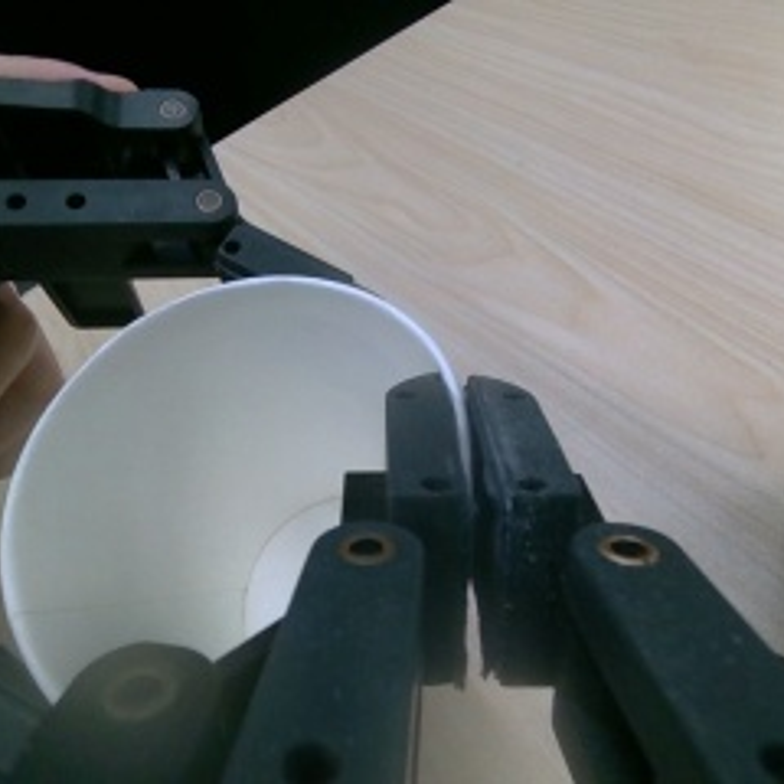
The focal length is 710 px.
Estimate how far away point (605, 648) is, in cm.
6.2
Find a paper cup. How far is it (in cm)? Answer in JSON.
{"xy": [200, 436], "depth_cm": 12.2}
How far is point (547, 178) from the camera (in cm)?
33.1
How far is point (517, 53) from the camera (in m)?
0.415
